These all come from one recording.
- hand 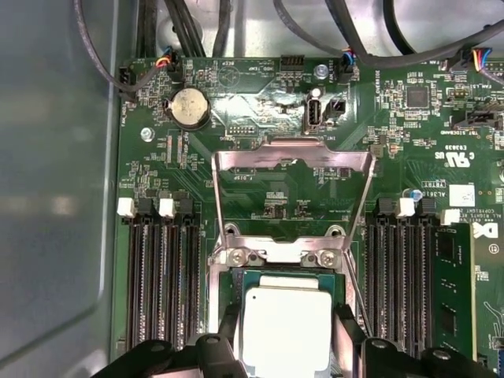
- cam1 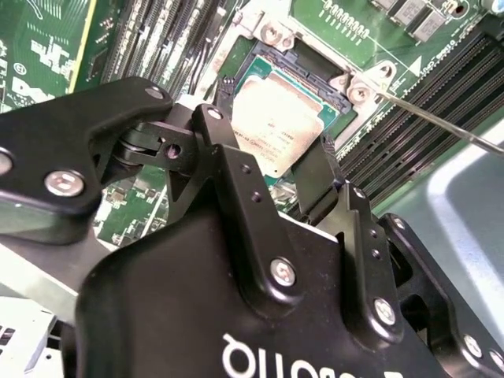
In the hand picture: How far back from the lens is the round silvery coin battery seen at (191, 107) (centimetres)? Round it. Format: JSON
{"estimate_cm": 17}

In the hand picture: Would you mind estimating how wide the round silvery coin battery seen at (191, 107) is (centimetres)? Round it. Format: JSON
{"estimate_cm": 2}

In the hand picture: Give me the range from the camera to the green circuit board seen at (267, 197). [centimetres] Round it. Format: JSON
{"estimate_cm": 17}

